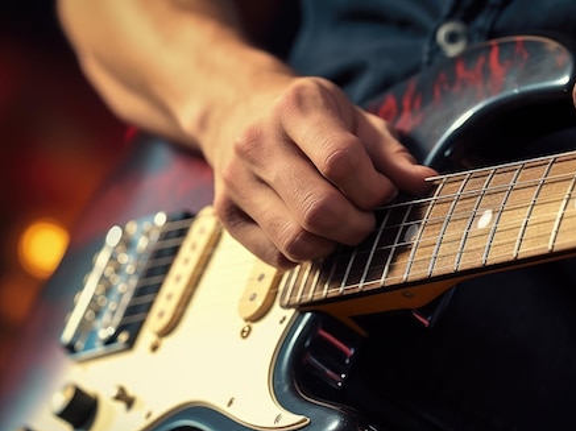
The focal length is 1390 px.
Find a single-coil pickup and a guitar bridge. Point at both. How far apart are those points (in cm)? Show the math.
Single-coil pickup: at (185, 273), depth ~ 72.3 cm
Guitar bridge: at (123, 285), depth ~ 77.7 cm
Gap across the image ~ 4.4 cm
Depth gap = 77.7 - 72.3 = 5.4 cm
Distance = sqrt(gap across the image**2 + depth gap**2) = sqrt(4.4**2 + 5.4**2) = 7.0 cm
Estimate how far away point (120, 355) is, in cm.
73.5
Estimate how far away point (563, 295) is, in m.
0.675
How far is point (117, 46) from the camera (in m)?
0.856
